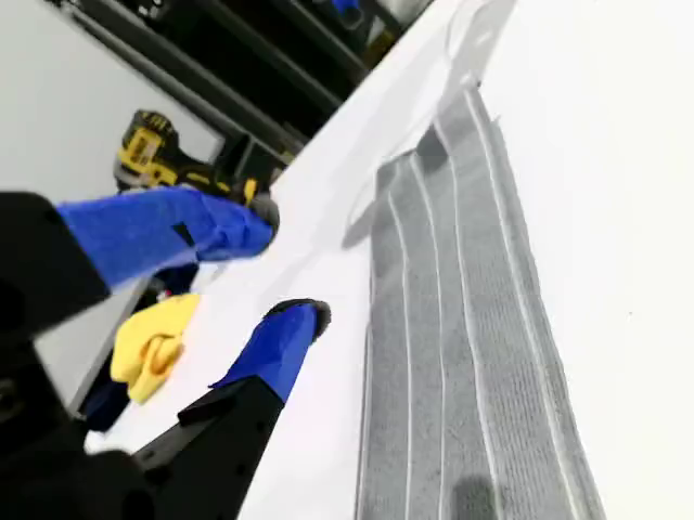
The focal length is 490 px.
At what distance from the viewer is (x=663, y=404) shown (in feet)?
0.52

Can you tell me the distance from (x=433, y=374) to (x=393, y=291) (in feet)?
0.26

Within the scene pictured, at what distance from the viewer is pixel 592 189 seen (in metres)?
0.23

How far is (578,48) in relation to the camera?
0.29 metres

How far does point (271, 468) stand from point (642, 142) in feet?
0.97

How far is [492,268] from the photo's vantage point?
0.845 feet

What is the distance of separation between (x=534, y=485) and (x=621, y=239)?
10.4 cm

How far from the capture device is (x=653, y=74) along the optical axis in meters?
0.23

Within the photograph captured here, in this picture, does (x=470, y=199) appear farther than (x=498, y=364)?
Yes

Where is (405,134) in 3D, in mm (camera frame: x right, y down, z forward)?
(47, -109, 428)

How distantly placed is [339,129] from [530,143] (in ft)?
1.07

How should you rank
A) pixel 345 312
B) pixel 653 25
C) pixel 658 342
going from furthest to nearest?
pixel 345 312, pixel 653 25, pixel 658 342

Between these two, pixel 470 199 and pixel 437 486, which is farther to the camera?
pixel 470 199

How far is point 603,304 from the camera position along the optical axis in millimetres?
195

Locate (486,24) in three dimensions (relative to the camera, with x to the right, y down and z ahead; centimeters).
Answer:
(11.0, -19.2, 40.2)

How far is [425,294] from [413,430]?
0.265ft

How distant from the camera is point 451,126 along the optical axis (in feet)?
1.18

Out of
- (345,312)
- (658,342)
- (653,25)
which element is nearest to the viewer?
(658,342)

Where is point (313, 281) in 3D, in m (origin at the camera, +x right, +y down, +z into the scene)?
(-0.033, 0.019, 0.434)

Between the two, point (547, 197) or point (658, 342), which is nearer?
point (658, 342)

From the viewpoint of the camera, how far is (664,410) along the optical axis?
6.23 inches

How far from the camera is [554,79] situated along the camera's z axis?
29.2cm

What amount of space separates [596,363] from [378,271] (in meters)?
0.18
